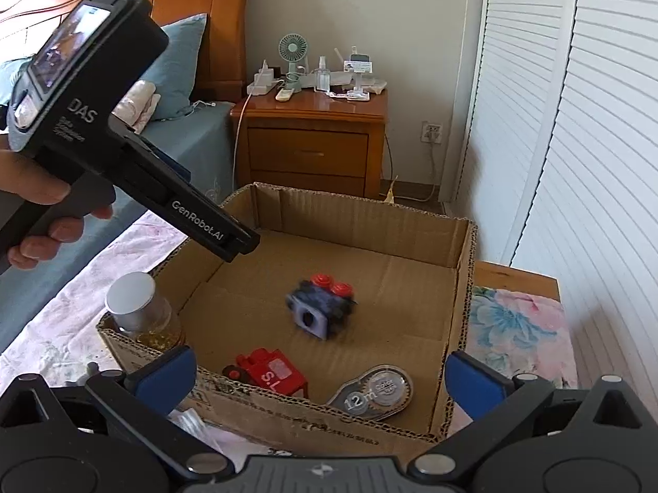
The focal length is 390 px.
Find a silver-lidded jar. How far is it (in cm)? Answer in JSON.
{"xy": [138, 309], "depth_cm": 23.6}
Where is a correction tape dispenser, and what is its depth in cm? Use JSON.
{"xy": [377, 392], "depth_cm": 27.4}
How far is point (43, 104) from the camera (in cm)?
12.0
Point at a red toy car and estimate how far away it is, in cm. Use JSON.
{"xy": [273, 373], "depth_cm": 26.9}
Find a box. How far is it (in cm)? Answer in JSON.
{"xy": [366, 217], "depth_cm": 40.8}
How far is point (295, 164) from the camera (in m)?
1.20
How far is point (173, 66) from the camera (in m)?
1.07
